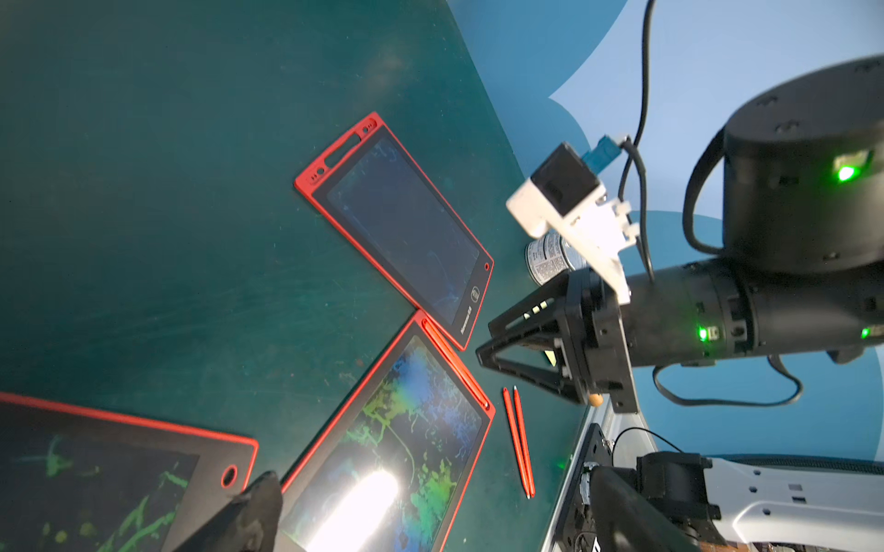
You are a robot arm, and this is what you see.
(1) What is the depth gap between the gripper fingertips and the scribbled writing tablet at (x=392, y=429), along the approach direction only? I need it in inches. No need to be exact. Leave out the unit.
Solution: 5
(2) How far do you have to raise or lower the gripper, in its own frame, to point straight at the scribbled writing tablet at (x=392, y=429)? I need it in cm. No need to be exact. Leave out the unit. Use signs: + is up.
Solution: -12
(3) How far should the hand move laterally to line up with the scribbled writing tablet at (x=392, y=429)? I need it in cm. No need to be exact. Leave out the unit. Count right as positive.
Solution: -4
